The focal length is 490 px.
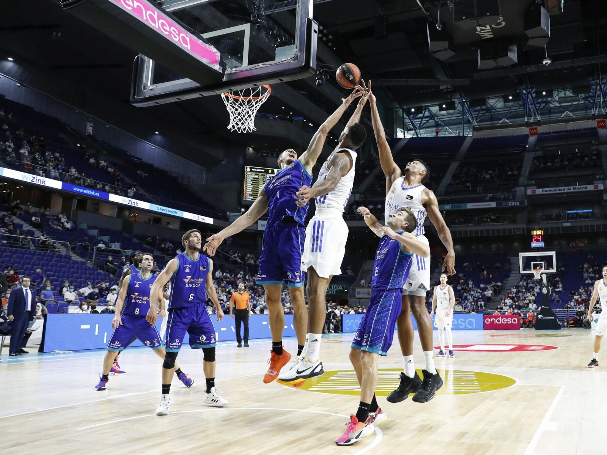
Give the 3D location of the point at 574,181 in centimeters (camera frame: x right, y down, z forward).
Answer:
(1962, -337, 3512)

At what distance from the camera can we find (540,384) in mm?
7272

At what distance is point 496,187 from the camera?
37.2 metres

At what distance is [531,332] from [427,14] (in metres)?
17.5

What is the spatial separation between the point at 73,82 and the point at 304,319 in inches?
1117

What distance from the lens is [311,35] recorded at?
603 cm

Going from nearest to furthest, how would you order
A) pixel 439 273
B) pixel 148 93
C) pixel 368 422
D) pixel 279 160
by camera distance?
pixel 368 422, pixel 279 160, pixel 148 93, pixel 439 273

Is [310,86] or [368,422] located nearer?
[368,422]

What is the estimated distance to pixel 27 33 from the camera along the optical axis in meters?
22.5

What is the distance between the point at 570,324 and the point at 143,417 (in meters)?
26.2

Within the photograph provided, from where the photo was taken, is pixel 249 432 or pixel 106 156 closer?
pixel 249 432

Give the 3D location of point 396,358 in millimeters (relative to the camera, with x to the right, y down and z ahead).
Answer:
(2217, 3130, 11688)

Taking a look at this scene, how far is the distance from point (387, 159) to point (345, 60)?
27.0m

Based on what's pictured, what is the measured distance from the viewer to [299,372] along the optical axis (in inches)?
177

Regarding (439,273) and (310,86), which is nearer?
(310,86)

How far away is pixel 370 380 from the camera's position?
4263 mm

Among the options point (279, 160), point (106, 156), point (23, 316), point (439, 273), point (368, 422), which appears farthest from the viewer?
point (439, 273)

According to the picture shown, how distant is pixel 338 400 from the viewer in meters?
6.17

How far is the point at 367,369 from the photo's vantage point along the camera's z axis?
4.28m

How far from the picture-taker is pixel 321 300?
464 cm

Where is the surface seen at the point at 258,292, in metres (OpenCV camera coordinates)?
(-2.64, 3.82, 28.78)

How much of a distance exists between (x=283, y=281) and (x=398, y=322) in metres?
1.32

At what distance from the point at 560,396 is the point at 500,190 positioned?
33.0 m
